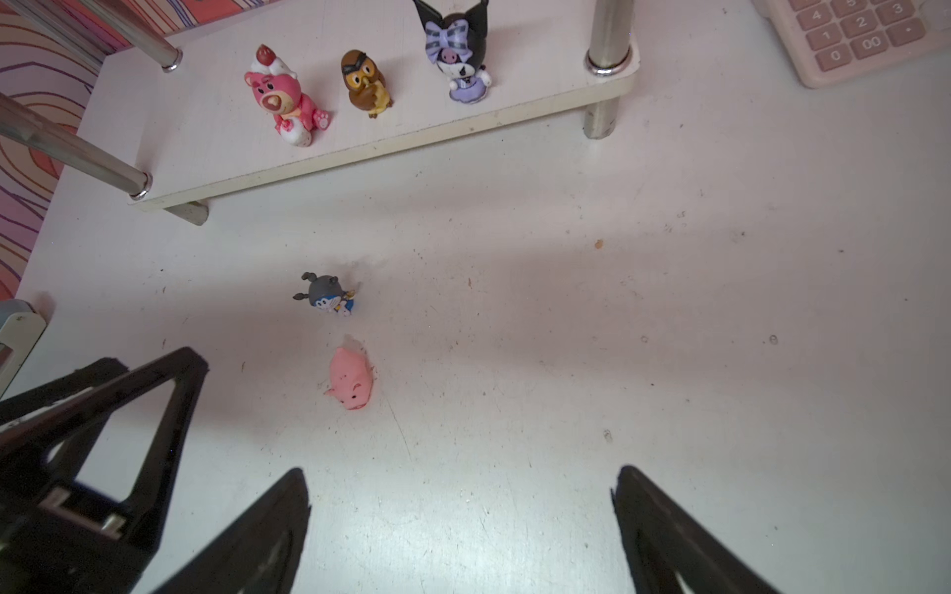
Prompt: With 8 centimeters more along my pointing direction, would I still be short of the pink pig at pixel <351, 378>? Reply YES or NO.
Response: YES

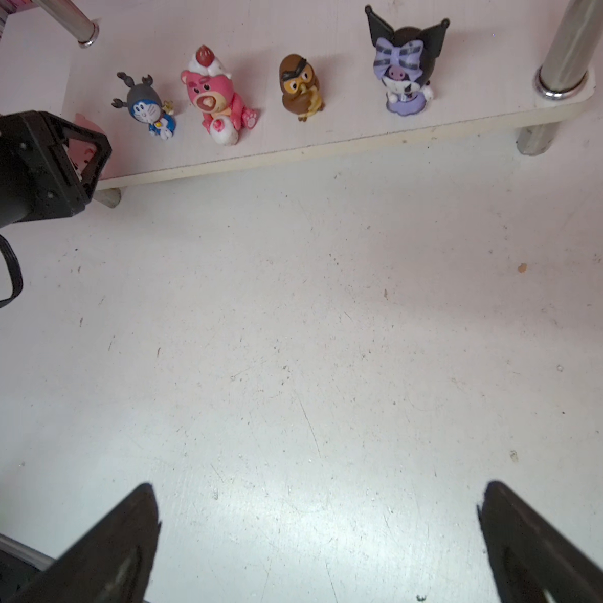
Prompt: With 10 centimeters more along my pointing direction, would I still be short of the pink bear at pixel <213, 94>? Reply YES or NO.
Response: YES

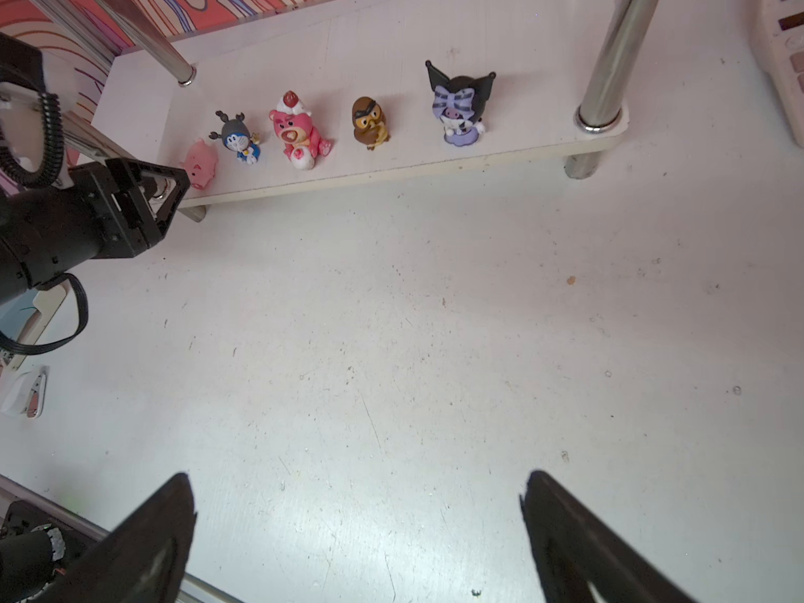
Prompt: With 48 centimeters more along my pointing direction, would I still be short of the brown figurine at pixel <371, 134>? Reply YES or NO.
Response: NO

